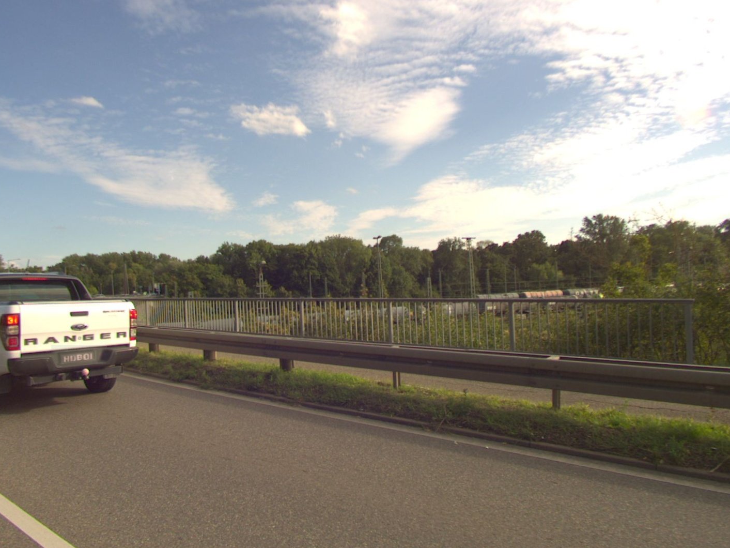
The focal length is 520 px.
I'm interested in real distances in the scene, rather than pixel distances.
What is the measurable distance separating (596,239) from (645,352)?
594cm

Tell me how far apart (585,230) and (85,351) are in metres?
11.7

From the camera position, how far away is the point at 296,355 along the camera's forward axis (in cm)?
735

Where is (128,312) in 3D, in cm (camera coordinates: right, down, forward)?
(-325, 51, 676)

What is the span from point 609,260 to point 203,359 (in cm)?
930

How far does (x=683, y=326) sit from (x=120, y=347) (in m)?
8.00

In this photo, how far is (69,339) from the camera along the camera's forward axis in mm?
6105

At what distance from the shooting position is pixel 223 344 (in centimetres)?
844

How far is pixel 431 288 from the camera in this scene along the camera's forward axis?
4933 centimetres

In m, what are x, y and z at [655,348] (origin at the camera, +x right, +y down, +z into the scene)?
(4.19, 1.06, 8.03)

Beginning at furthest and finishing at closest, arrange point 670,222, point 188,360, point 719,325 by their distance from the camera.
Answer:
point 670,222 → point 188,360 → point 719,325

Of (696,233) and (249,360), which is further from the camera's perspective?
(696,233)

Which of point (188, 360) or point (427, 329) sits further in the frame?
point (427, 329)

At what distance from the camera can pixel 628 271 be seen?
40.7 feet

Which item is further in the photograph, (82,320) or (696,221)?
(696,221)

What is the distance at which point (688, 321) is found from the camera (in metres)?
7.71

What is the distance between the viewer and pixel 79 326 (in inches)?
245

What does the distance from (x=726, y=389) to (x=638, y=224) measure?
935 cm

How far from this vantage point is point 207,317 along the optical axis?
1364 centimetres

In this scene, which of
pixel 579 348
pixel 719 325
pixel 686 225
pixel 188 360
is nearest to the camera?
pixel 719 325

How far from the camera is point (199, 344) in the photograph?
28.9 feet

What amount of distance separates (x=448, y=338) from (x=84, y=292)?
681 cm

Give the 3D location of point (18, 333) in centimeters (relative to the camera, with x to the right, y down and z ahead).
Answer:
(-404, 67, 558)
